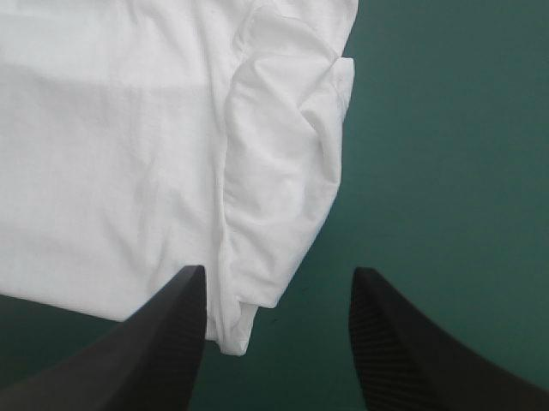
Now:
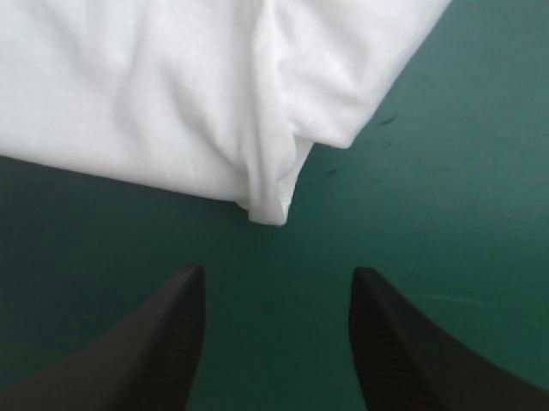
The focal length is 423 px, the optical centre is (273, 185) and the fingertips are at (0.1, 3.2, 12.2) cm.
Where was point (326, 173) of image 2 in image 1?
[270, 321]
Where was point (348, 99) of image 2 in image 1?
[268, 282]
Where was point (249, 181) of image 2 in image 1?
[216, 328]
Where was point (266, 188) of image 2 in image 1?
[225, 333]
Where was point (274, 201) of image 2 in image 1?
[231, 341]
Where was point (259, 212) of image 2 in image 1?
[223, 347]
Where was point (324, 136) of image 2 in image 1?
[258, 302]
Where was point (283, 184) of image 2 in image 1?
[236, 330]
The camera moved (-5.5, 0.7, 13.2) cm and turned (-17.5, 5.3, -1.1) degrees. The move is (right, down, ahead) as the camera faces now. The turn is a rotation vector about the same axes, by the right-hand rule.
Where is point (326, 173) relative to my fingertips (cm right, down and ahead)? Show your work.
In image 1: (270, 321)
Lens distortion: small
Corrected for the turn = (270, 321) rotated by (17.5, -5.3, 1.1) degrees = (230, 187)
Parallax in x = 230 − 326 = -96 px
Pixels from centre = 230 − 273 = -43 px
Depth = (focal length × move right − pixels from centre × move ahead) / parallax = (423 × (-5.5) − (-43) × 13.2) / (-96) = (-2326.5 − (-567.6)) / (-96) = -1758.9 / (-96) = 18.3 cm
Right of the camera = (x − centre x) × depth / focal length = (326 − 273) × 18.3 / 423 = 2.3 cm
Down from the camera = (y − centre y) × depth / focal length = (173 − 185) × 18.3 / 423 = -0.5 cm
From the fingertips = (right, down, depth) − fingertips = (2.3, -0.5, 18.3) − (0.1, 3.2, 12.2) = (2.2, -3.7, 6.1) cm
Between the fingers? no
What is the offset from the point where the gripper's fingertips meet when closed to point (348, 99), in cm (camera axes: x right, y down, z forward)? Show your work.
In image 1: (268, 282)
Lens distortion: small
Corrected for the turn = (268, 282) rotated by (17.5, -5.3, 1.1) degrees = (228, 151)
Parallax in x = 228 − 348 = -120 px
Pixels from centre = 228 − 273 = -45 px
Depth = (focal length × move right − pixels from centre × move ahead) / parallax = (423 × (-5.5) − (-45) × 13.2) / (-120) = (-2326.5 − (-594)) / (-120) = -1732.5 / (-120) = 14.4 cm
Right of the camera = (x − centre x) × depth / focal length = (348 − 273) × 14.4 / 423 = 2.6 cm
Down from the camera = (y − centre y) × depth / focal length = (99 − 185) × 14.4 / 423 = -2.9 cm
From the fingertips = (right, down, depth) − fingertips = (2.6, -2.9, 14.4) − (0.1, 3.2, 12.2) = (2.5, -6.1, 2.2) cm
Between the fingers? no
